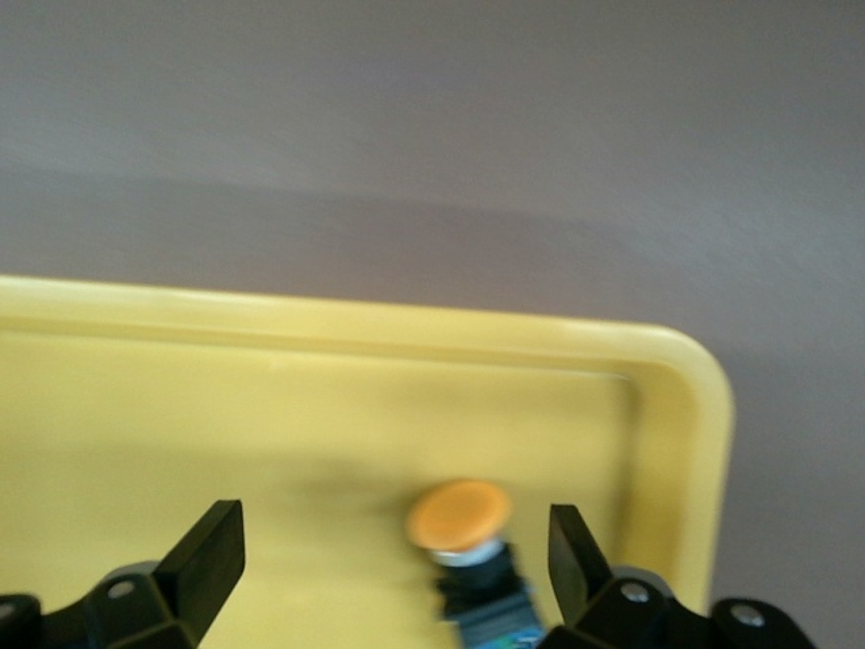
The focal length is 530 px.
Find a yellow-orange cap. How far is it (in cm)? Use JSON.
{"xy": [462, 517], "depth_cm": 20.2}
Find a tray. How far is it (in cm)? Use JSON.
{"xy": [204, 421], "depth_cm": 21.3}
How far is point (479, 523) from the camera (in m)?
0.197
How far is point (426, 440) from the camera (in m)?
0.222
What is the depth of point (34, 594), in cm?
21.4
